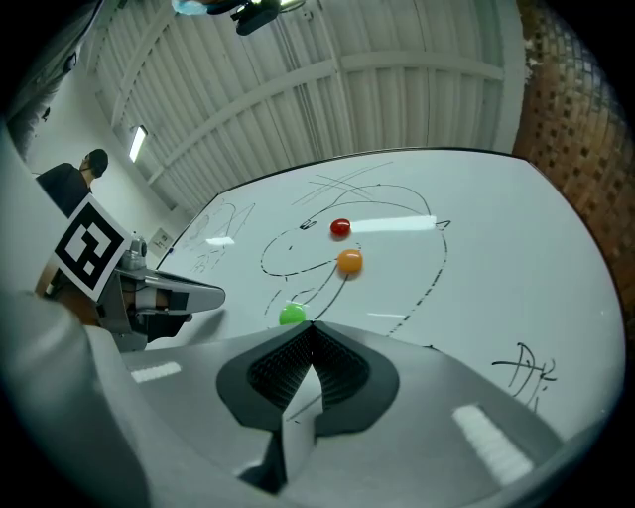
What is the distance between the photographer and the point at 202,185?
2.214 metres

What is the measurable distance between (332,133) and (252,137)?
36.63 inches

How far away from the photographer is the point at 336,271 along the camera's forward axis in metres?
0.173

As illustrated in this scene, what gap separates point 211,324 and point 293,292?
0.138m

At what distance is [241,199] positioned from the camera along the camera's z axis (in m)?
0.441

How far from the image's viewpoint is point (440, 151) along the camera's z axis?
0.873 feet

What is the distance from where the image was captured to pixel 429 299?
11.9 centimetres

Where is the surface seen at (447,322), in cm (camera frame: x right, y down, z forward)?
(11.6, 6.4, 10.0)

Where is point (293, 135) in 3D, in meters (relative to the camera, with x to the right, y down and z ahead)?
(-0.246, -1.205, 1.339)

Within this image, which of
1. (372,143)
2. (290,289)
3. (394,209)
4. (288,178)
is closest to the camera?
(290,289)

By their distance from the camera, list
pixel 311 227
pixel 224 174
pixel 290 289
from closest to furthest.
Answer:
pixel 290 289 → pixel 311 227 → pixel 224 174

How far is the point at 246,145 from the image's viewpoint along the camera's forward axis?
4.960ft

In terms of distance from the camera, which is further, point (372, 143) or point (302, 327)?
point (372, 143)

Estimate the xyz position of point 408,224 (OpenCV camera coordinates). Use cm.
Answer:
(12.0, -3.4, 17.8)

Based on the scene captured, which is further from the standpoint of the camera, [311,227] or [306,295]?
[311,227]

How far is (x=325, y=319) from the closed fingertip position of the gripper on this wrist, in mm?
42

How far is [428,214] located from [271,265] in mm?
234

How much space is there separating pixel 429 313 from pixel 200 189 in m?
3.390

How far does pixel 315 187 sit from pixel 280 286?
0.236 m

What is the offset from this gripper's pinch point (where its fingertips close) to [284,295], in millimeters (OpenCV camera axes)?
(-32, 1, 69)

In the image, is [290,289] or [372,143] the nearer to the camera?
[290,289]

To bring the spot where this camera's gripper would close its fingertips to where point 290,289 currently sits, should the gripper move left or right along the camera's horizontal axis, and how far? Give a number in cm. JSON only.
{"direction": "left", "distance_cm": 2.5}

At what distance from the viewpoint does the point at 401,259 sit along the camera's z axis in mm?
154

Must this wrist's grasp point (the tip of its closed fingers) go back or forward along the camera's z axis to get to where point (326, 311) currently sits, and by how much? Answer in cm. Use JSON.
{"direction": "forward", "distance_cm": 4.1}

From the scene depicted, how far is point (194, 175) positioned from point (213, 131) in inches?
42.11

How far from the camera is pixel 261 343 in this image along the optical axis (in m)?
0.073

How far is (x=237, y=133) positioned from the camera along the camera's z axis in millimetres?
1391
